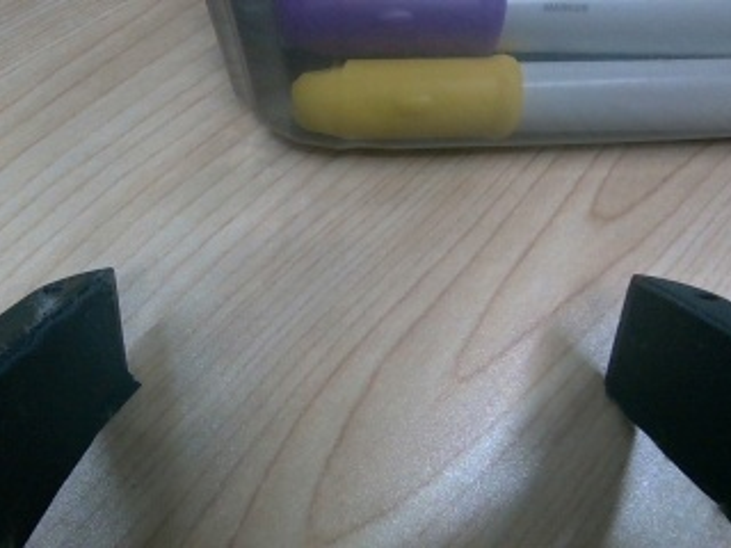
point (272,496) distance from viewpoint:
0.088m
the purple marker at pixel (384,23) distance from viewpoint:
0.094m
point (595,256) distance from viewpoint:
0.115m
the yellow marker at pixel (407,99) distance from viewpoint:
0.104m
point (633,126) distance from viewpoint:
0.120m
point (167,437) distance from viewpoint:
0.090m
